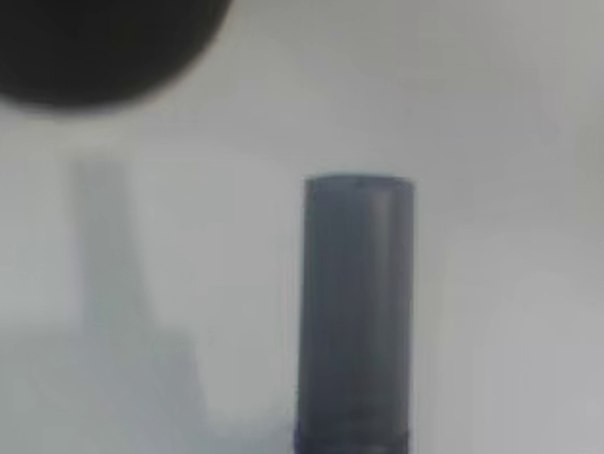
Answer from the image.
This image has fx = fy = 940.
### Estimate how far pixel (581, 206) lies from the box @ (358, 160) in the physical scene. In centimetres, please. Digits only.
box not visible

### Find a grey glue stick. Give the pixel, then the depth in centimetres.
(352, 335), 10.3 cm

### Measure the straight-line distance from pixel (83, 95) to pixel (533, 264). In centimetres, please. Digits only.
10.5

